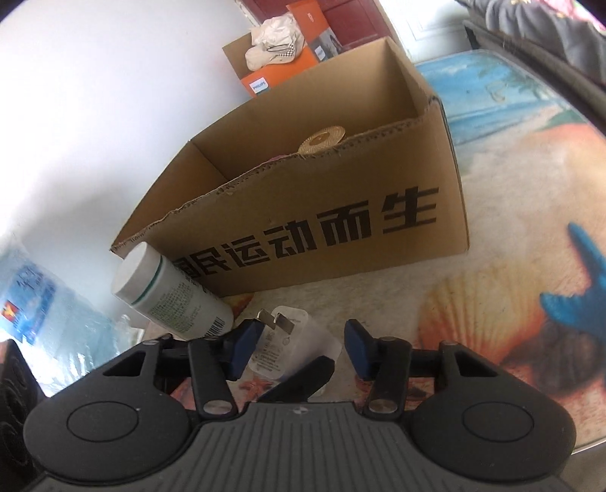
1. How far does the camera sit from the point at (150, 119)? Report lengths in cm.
86.8 cm
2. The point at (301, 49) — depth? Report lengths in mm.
957 mm
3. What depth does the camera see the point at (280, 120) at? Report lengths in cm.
31.9 cm
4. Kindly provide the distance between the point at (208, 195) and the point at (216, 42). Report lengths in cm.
157.1 cm
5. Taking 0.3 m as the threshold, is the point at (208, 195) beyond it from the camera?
No
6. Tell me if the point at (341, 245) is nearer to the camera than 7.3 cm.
No
